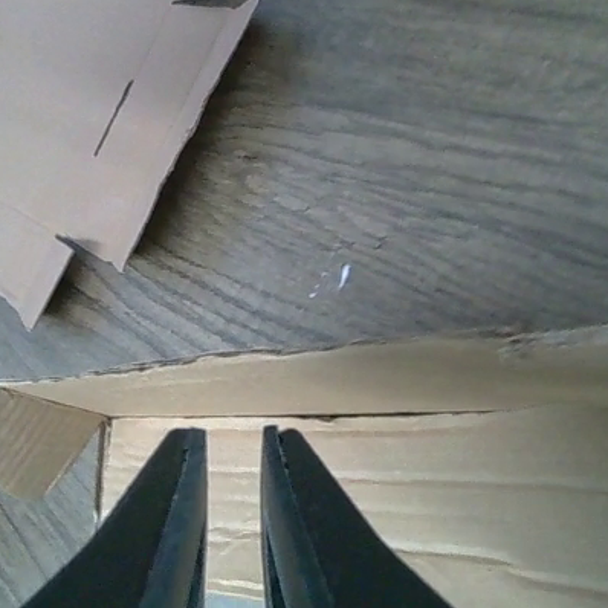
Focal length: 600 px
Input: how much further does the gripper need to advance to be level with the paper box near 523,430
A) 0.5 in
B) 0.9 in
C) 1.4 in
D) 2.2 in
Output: C
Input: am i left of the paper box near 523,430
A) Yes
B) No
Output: A
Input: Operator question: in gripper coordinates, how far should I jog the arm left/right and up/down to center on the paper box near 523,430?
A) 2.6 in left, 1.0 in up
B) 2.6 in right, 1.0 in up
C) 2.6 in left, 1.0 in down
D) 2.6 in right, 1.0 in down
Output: D
